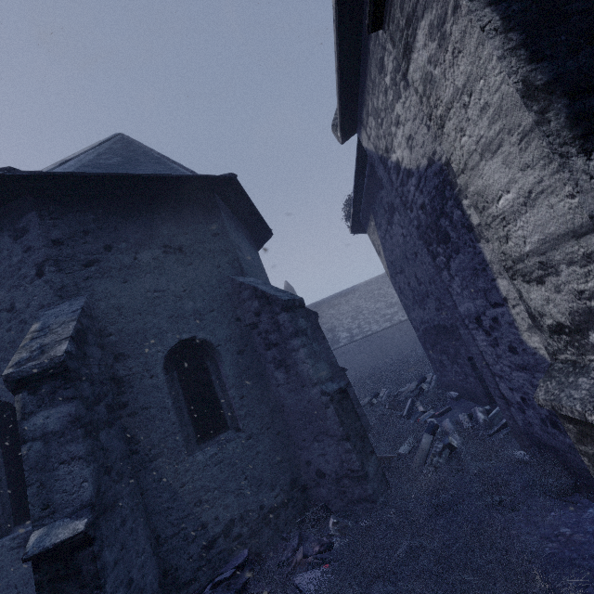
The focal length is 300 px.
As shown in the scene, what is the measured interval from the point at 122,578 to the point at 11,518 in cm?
276

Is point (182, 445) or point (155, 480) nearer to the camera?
point (155, 480)

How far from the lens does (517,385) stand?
4.23 metres

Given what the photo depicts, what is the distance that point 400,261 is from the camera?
9352 millimetres

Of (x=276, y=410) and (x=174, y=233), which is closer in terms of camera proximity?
(x=276, y=410)

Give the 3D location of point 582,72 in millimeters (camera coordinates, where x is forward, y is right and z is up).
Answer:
(1143, 1098, 862)

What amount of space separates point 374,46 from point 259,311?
4558 mm

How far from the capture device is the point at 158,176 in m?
5.77

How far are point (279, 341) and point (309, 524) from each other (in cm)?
314

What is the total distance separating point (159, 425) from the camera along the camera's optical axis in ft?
15.8

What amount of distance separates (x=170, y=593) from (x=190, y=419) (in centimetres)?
226

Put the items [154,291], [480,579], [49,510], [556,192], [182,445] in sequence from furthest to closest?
1. [154,291]
2. [182,445]
3. [49,510]
4. [480,579]
5. [556,192]

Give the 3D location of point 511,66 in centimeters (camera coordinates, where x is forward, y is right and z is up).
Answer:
(119, 86, 92)

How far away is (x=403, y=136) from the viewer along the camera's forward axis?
4430 mm

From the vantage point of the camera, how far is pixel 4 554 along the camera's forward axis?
168 inches

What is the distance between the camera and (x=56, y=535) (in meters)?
3.04

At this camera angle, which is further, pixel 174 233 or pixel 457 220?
pixel 174 233

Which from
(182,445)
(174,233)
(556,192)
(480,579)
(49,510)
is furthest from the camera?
(174,233)

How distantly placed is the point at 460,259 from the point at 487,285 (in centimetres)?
57

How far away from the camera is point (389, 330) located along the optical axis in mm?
29734

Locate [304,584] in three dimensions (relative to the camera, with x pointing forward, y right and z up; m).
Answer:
(3.95, 0.10, -3.82)

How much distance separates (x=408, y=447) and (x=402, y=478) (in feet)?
3.60

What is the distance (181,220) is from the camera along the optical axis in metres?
6.39
